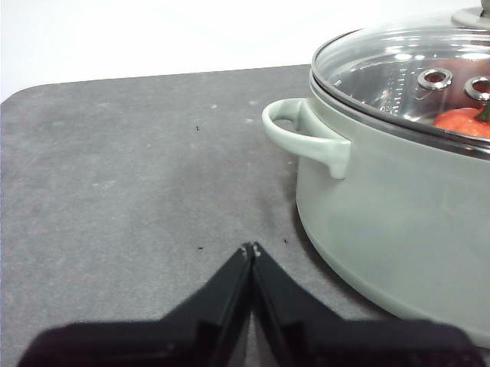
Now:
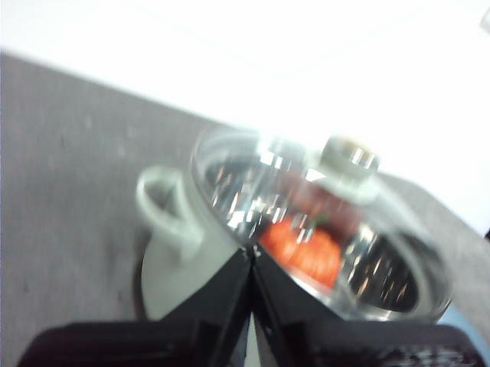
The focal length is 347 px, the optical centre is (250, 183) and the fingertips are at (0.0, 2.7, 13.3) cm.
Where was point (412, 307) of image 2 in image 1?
out of view
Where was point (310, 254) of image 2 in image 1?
out of view
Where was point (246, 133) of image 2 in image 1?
[362, 30]
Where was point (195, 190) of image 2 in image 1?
[326, 98]
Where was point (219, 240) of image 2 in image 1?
[374, 139]
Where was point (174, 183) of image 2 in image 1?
[301, 105]
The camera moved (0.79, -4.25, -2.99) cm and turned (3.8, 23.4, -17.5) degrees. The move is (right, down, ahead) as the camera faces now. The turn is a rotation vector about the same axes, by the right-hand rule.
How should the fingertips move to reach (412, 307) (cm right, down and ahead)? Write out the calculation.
Same point in image 1: out of view, so can't triangulate
Estimated depth ≈ 27.6 cm
Right of the camera ≈ 12.7 cm
Down from the camera ≈ 9.8 cm
From the fingertips = (right, down, depth) - fingertips = (12.7, 9.8, 27.6) - (0.0, 2.7, 13.3) = (12.7, 7.1, 14.3) cm
Would the fingertips close on that exact spot? no
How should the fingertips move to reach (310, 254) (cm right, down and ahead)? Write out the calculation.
Same point in image 1: out of view, so can't triangulate
Estimated depth ≈ 31.5 cm
Right of the camera = (x - centre x) · depth / focal length = (310 - 250) · 31.5 / 347 = 5.4 cm
Down from the camera = (y - centre y) · depth / focal length = (254 - 183) · 31.5 / 347 = 6.4 cm
From the fingertips = (right, down, depth) - fingertips = (5.4, 6.4, 31.5) - (0.0, 2.7, 13.3) = (5.4, 3.7, 18.2) cm
Would the fingertips close on that exact spot? no
